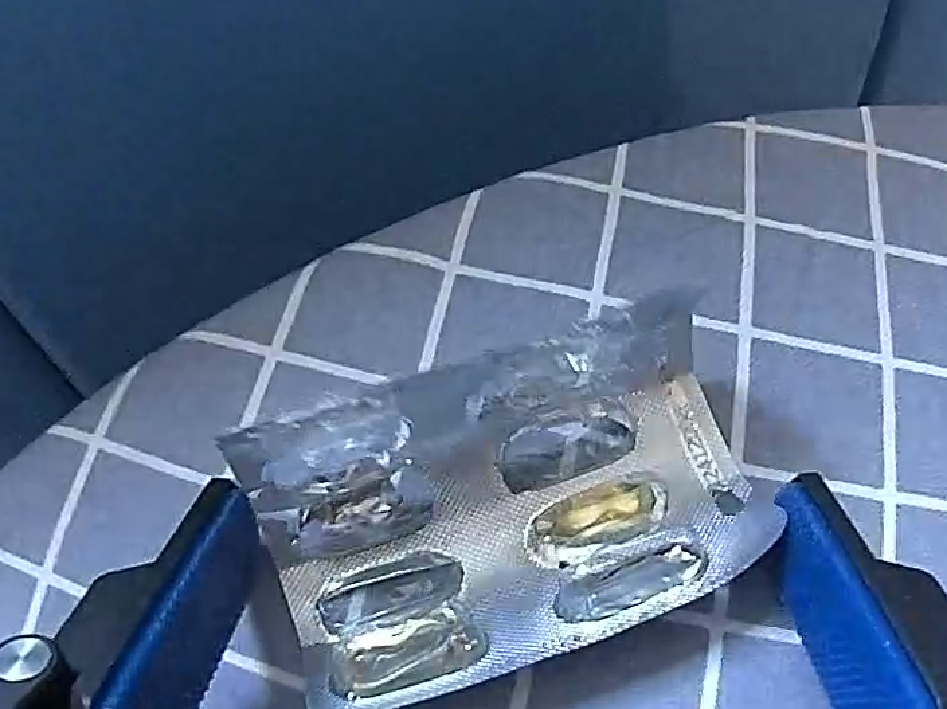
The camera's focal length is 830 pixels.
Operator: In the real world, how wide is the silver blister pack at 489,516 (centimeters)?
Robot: Approximately 4.4 centimeters.
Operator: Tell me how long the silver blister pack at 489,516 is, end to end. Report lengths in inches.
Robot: Best guess, 2.7 inches.
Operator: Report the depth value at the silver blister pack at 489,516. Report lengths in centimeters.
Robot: Estimated at 11.6 centimeters.
